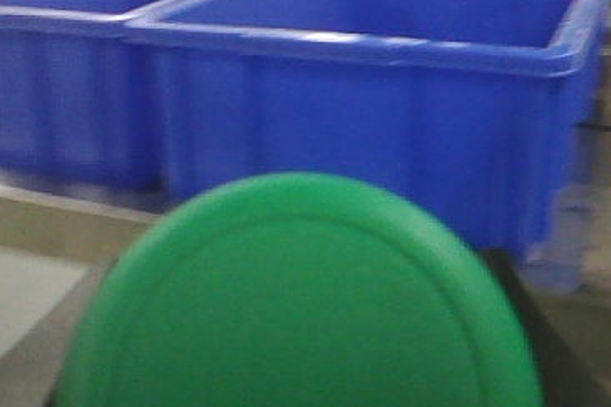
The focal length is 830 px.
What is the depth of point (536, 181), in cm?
58.4
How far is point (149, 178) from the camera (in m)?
0.730
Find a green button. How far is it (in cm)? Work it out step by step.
Location: (295, 387)
Edge pixels: (67, 355), (531, 355)
Apparent size = 531 − 67 = 464 px
Actual size ≈ 4.8 cm
Depth = focal length × actual size / apparent size = 830 × 4.8 / 464 = 8.6 cm
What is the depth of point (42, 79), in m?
0.741
